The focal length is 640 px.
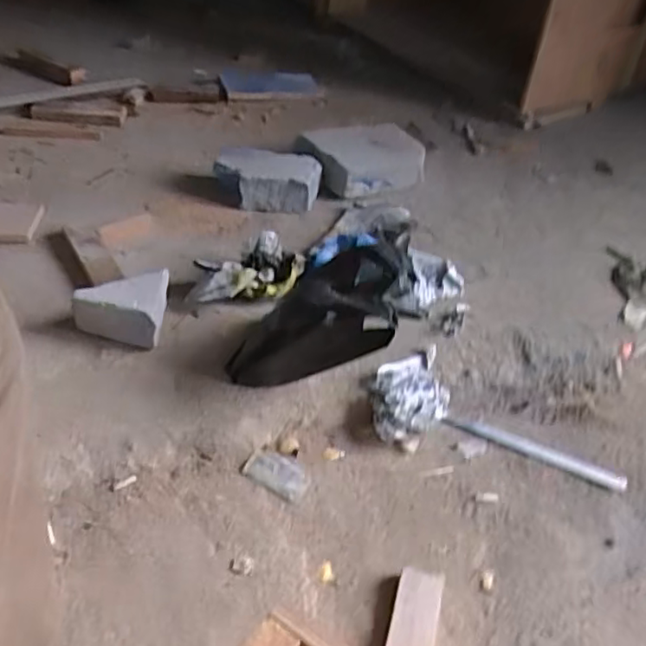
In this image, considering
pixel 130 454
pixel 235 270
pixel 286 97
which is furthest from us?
pixel 286 97

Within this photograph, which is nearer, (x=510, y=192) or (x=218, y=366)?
(x=218, y=366)

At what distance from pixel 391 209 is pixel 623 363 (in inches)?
20.80

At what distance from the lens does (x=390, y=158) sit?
1.398 meters

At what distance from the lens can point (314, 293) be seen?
2.647 feet

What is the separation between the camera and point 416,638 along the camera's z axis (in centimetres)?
69.1

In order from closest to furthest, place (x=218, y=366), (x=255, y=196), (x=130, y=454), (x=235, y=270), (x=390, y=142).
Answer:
(x=130, y=454), (x=218, y=366), (x=235, y=270), (x=255, y=196), (x=390, y=142)

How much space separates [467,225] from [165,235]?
23.88 inches

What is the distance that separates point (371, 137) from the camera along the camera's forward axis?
4.635 feet

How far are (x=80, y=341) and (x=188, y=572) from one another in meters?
0.400

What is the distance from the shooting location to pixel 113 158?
139.4cm

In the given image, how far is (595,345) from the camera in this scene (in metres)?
1.074

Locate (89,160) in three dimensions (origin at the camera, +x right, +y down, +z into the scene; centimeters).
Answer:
(-50.9, -35.4, 138.7)

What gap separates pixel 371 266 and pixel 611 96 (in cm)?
143.4

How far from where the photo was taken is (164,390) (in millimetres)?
905

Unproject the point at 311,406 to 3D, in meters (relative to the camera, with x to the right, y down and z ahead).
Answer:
(-0.017, 0.120, 0.911)

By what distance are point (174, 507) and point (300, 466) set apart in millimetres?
173

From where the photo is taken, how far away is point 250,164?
4.297 ft

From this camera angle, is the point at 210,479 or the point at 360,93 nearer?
the point at 210,479

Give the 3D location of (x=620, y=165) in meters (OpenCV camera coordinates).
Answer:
(0.756, -0.399, 1.616)

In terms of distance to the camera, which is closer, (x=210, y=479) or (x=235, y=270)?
(x=210, y=479)

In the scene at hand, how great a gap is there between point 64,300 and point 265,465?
18.41 inches

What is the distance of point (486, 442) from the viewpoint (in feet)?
3.029
